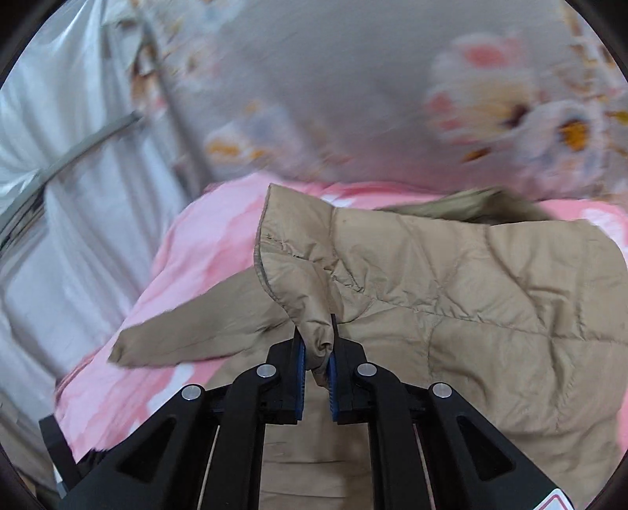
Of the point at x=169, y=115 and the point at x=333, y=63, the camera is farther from the point at x=169, y=115.
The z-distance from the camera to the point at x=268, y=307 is 32 cm.
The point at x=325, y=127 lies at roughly 40 cm from the camera.
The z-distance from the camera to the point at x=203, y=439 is 5 cm.
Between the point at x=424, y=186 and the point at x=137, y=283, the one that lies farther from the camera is the point at x=137, y=283.
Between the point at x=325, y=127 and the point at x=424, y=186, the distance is 22 cm.
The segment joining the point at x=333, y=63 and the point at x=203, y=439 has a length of 42 cm.
